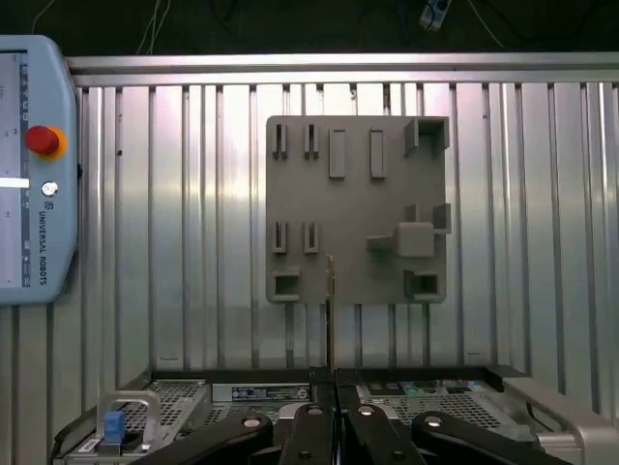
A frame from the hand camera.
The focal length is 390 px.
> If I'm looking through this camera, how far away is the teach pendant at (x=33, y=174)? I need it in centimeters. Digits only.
41.3
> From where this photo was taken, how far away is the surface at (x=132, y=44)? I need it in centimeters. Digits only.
130.6
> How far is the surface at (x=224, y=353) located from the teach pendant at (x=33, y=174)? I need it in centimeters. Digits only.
28.7
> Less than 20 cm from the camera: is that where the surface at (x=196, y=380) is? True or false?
False
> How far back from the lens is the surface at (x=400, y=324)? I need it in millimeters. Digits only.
445
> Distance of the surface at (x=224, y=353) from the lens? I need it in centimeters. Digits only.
44.1
